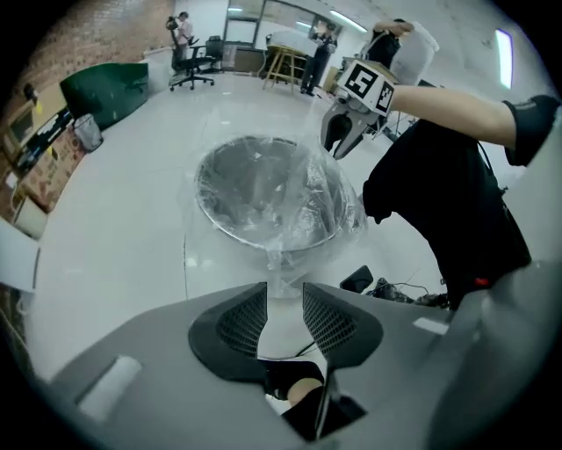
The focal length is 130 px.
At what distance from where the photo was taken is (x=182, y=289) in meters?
0.308

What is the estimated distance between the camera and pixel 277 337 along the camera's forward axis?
314 mm

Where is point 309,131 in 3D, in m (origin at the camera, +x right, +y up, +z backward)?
(0.231, 0.773, -1.003)

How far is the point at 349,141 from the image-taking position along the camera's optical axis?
229 millimetres

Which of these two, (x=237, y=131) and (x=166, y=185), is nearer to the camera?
(x=166, y=185)

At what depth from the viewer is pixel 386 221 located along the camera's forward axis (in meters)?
0.696

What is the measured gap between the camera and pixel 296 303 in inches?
14.83

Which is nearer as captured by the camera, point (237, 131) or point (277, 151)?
point (277, 151)

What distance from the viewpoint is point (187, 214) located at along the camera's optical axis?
42.2 cm

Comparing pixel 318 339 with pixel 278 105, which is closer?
pixel 318 339

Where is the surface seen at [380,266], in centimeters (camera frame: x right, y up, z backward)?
(45.9, -21.3, -52.3)

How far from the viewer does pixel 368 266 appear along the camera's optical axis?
0.505m

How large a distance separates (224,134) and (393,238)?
1190 mm

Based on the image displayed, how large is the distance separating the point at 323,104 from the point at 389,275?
270.4 cm

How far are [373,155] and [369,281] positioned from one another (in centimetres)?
138.9

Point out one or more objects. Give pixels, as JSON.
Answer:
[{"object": "bag", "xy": [279, 279]}]

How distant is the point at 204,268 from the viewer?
35.6cm

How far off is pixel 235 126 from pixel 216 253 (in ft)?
2.809
